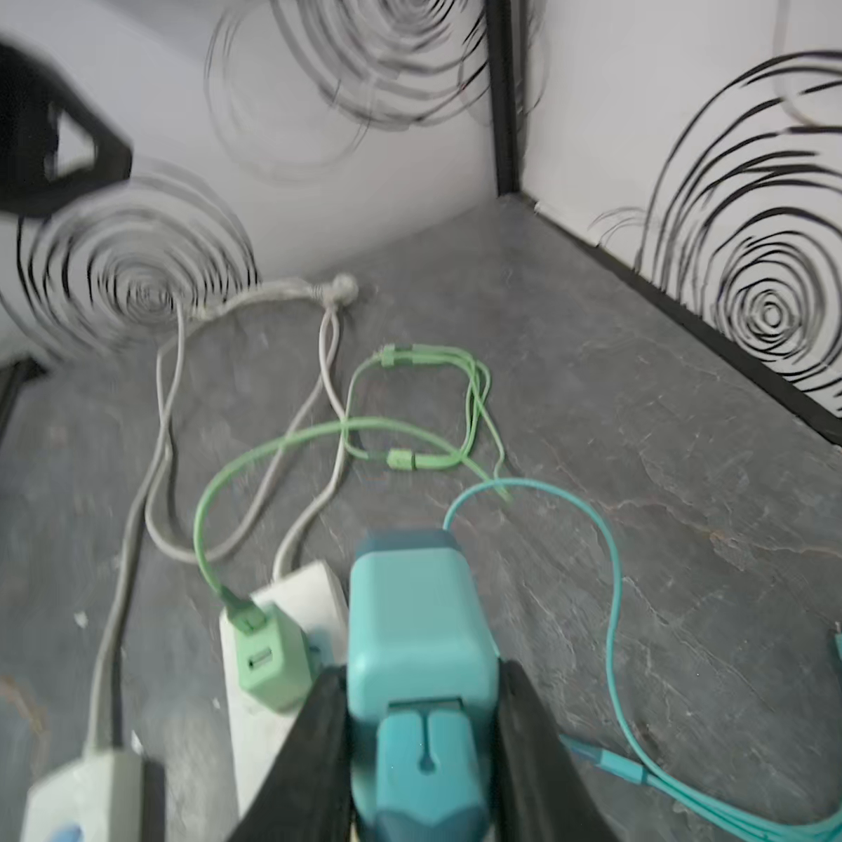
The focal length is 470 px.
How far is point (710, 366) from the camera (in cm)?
40.5
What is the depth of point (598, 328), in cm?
46.3
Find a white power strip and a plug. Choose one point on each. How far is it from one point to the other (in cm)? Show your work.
White power strip: at (309, 594), depth ≈ 31.1 cm
Plug: at (271, 656), depth ≈ 24.2 cm
Gap across the image ≈ 0.6 cm
Depth gap = 31.1 − 24.2 = 6.9 cm
Distance = √(gap across the image² + depth gap²) = √(0.6² + 6.9²) = 6.9 cm
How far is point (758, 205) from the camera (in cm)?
39.1
